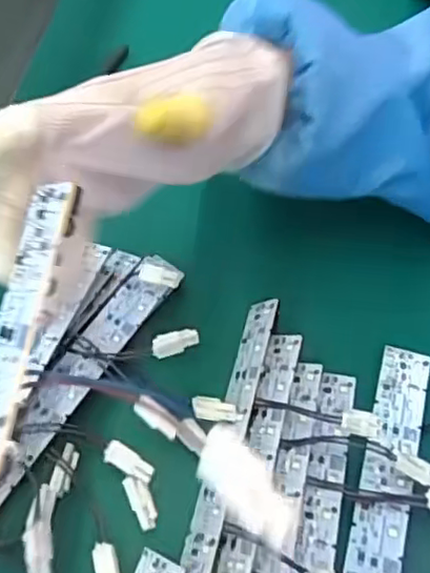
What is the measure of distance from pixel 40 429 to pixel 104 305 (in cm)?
8.0

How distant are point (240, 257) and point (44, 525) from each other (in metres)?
0.198

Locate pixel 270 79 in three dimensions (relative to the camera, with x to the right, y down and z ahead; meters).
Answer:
(0.025, -0.095, 0.277)

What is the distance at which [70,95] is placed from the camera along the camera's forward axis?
24.8 centimetres

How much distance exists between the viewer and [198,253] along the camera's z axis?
418mm

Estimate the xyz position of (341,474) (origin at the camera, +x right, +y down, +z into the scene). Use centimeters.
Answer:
(6.0, 9.1, 36.5)

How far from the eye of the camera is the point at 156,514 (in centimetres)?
35.3

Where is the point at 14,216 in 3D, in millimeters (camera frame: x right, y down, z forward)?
(-85, -30, 253)

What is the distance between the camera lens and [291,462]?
1.190 feet

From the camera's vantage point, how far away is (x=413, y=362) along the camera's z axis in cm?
39.8

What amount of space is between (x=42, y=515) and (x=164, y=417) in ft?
0.256

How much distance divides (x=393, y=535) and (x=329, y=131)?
7.88 inches

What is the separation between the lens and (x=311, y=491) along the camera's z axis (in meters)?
0.361

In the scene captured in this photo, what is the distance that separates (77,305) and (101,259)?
34mm

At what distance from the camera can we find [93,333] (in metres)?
0.377

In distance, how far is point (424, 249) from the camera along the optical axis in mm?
443

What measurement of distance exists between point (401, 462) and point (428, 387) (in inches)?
2.19

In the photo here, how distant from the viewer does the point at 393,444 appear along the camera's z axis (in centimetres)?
37.7
